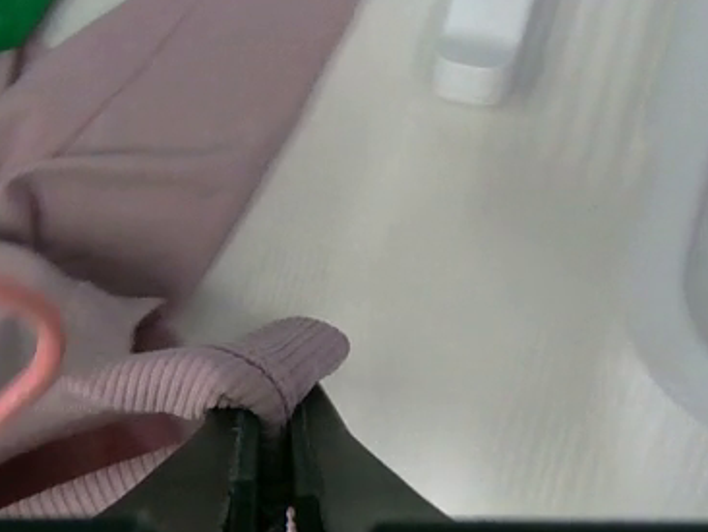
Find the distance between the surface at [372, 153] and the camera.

307 millimeters from the camera.

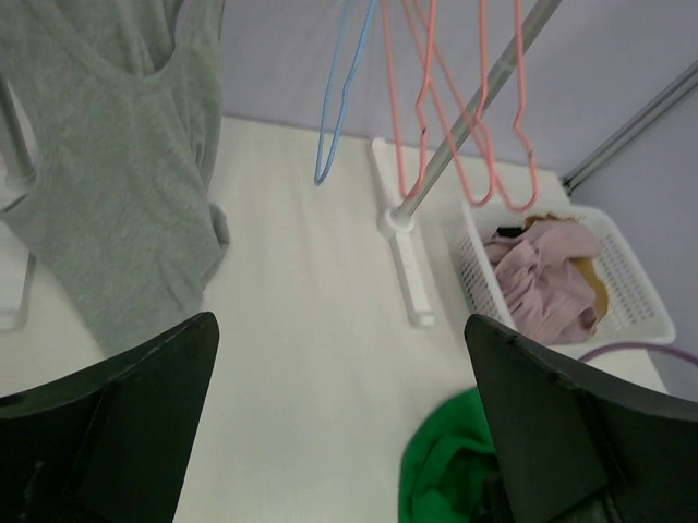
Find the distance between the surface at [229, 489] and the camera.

440 millimeters from the camera.

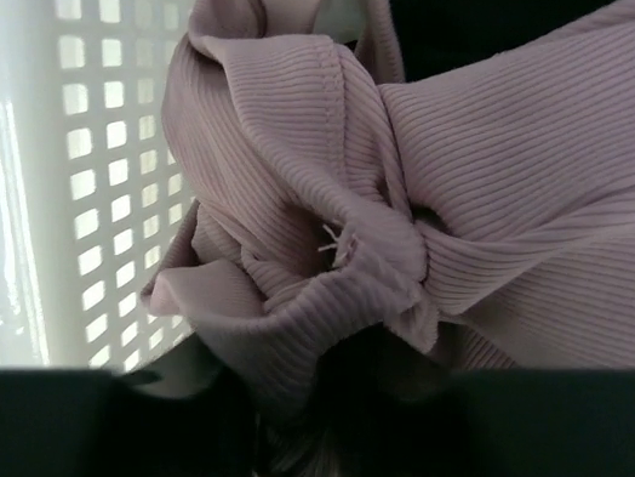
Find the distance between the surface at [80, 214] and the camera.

115 millimeters from the camera.

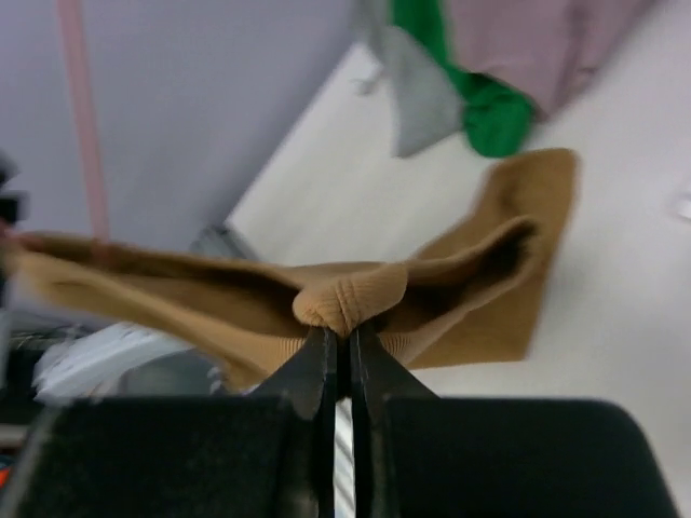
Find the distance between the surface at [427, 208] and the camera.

550 millimeters from the camera.

